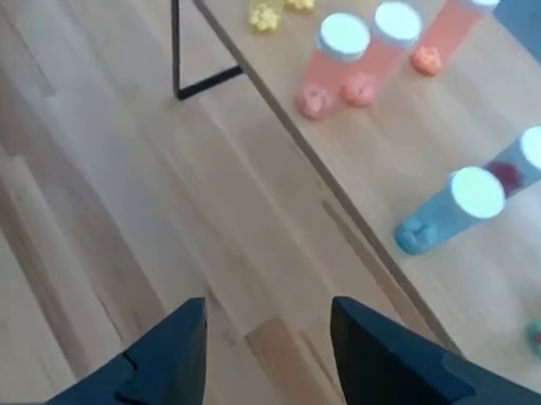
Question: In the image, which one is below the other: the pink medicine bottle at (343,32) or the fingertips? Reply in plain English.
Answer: In the image, the fingertips are below the pink medicine bottle at (343,32).

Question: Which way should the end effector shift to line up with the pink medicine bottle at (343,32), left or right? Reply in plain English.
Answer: Right!

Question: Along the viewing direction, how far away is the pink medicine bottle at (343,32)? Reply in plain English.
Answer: The depth is 22.1 centimeters.

